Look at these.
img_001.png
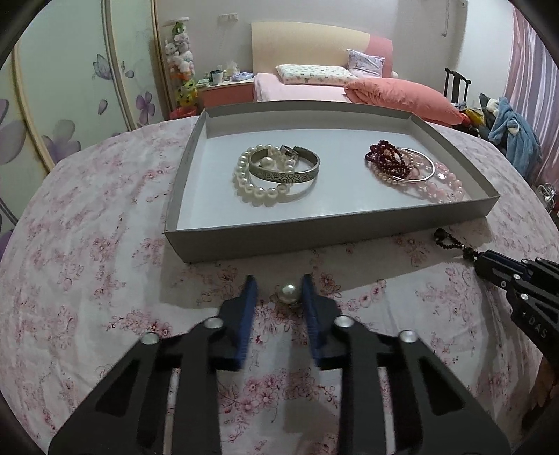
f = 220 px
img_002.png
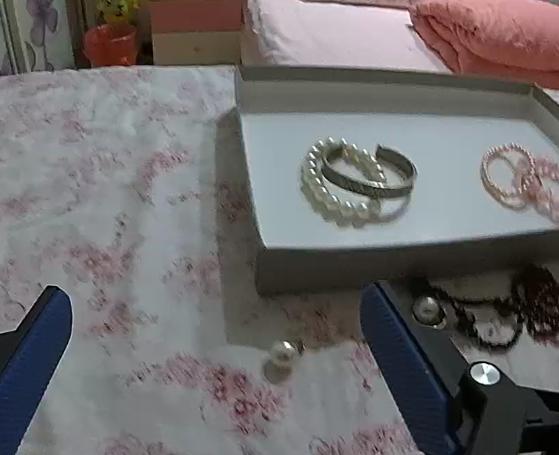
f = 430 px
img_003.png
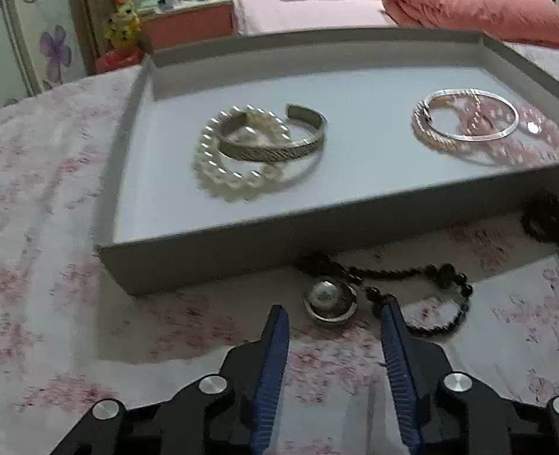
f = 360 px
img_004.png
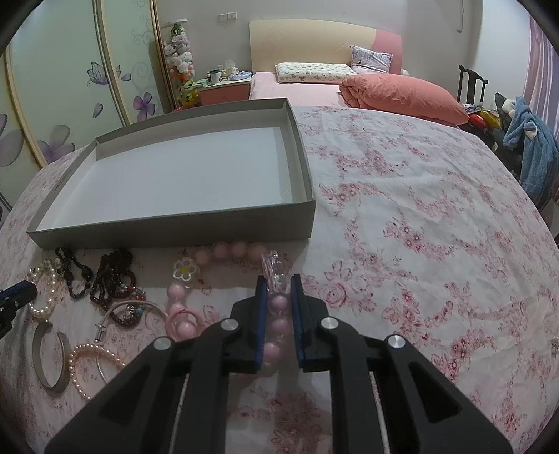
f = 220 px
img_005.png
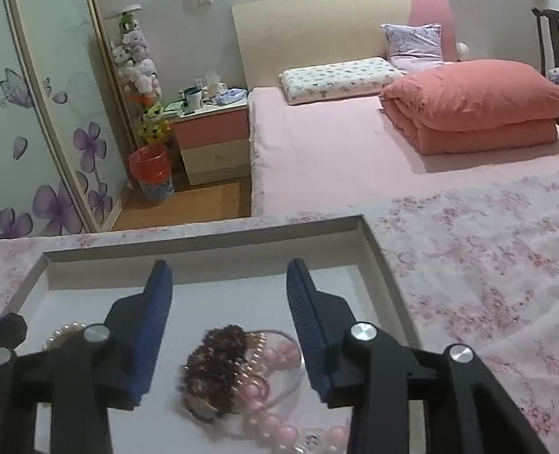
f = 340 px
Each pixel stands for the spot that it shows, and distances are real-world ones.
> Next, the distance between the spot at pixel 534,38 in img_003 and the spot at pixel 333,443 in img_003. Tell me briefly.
Close to 1.434m.
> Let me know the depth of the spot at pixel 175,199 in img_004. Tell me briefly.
About 0.180m from the camera.
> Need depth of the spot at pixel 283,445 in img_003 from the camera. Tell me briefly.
Roughly 0.109m from the viewpoint.
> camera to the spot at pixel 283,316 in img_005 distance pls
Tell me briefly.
Roughly 0.252m from the viewpoint.
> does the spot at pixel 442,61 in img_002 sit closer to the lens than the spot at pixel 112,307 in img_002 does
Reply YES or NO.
NO
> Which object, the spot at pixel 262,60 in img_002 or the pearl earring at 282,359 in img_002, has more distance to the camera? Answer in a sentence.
The spot at pixel 262,60 in img_002 is the more distant one.
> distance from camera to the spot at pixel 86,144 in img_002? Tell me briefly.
The depth is 0.295m.
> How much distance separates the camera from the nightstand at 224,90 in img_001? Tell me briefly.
About 1.508m from the camera.
